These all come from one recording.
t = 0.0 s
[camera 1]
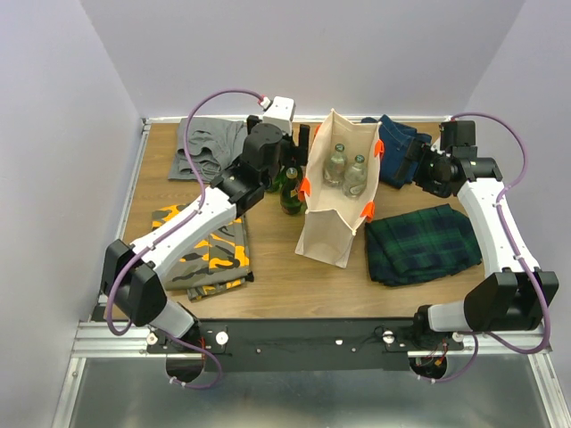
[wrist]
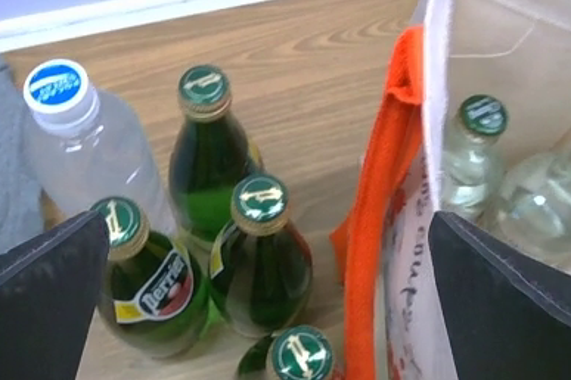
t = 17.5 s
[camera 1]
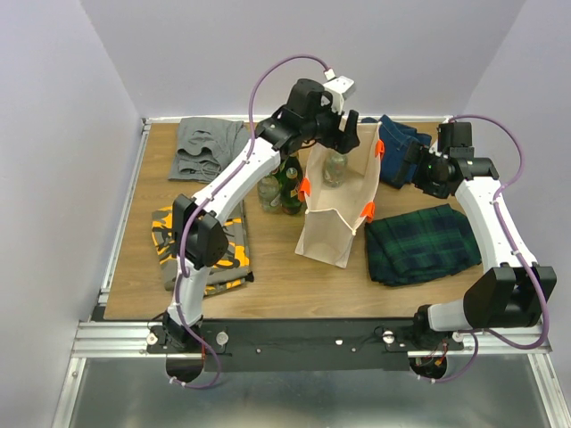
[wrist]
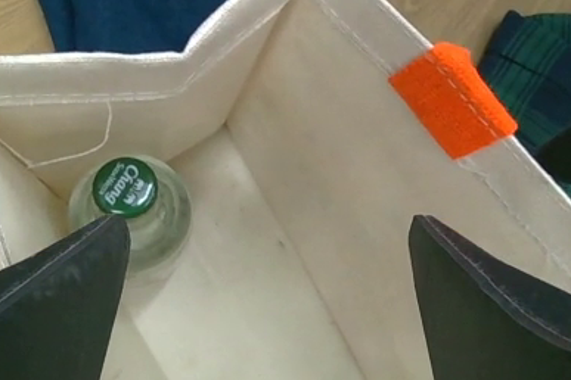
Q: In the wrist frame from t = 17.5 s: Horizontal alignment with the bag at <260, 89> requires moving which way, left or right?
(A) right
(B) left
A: (B)
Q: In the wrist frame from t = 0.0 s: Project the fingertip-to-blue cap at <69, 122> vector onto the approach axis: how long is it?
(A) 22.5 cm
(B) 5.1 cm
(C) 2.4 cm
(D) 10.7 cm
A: (D)
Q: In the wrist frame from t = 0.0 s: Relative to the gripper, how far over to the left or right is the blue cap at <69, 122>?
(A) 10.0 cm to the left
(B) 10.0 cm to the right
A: (A)
